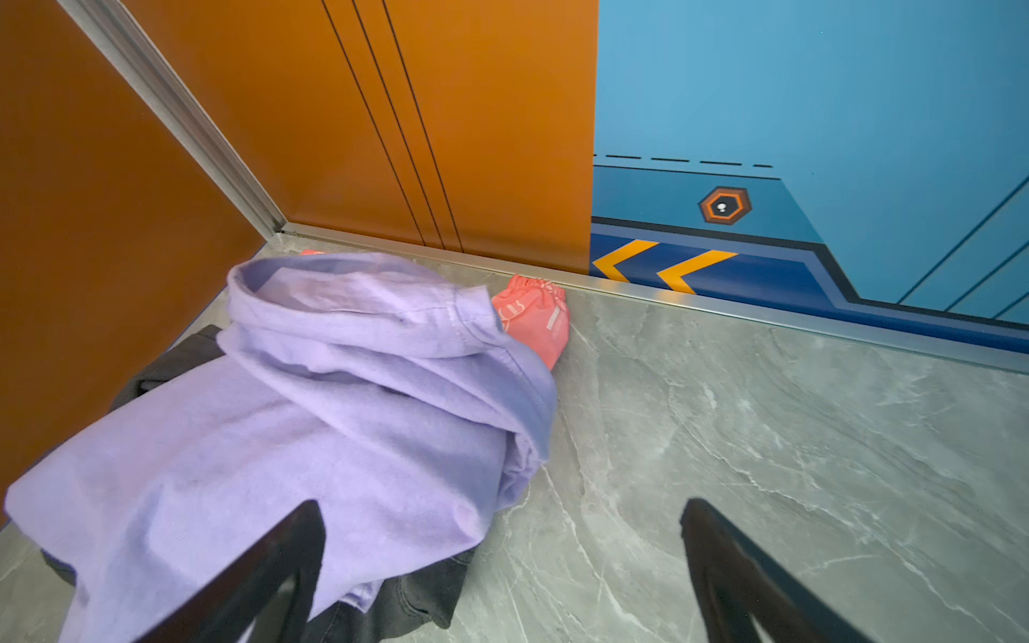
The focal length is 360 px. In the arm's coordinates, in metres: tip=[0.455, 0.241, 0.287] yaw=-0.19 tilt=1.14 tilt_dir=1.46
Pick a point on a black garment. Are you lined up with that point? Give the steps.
Black garment: at (416, 599)
Where the gripper would land if lowered straight down: (555, 582)
Offset right in the picture ≈ -0.098 m
Offset up in the picture ≈ -0.011 m
Picture right, in the arm's axes = (cos(yaw), sin(yaw)) = (cos(-0.19), sin(-0.19)) = (0.982, -0.189)
Picture up, in the arm's axes = (-sin(yaw), cos(yaw)) = (0.189, 0.982)
Move = offset right * picture right + offset up * picture up = -0.098 * (0.982, -0.189) + (-0.011) * (0.189, 0.982) = (-0.098, 0.008) m
Goal = tip + move = (0.455, 0.241) + (-0.098, 0.008) = (0.357, 0.249) m
Distance to move = sqrt((-0.098)^2 + 0.008^2) = 0.098 m
Lined up (within 0.02 m)? 0.098 >= 0.02, so no
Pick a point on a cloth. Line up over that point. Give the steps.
Cloth: at (530, 306)
Where the gripper would land if lowered straight down: (555, 582)
Offset right in the picture ≈ -0.002 m
Offset up in the picture ≈ 0.245 m
Picture right, in the arm's axes = (cos(yaw), sin(yaw)) = (cos(-0.19), sin(-0.19)) = (0.982, -0.189)
Picture up, in the arm's axes = (-sin(yaw), cos(yaw)) = (0.189, 0.982)
Move = offset right * picture right + offset up * picture up = -0.002 * (0.982, -0.189) + 0.245 * (0.189, 0.982) = (0.044, 0.241) m
Goal = tip + move = (0.455, 0.241) + (0.044, 0.241) = (0.499, 0.482) m
Distance to move = sqrt(0.044^2 + 0.241^2) = 0.245 m
Lined up to begin with (within 0.02 m)? 0.245 >= 0.02, so no
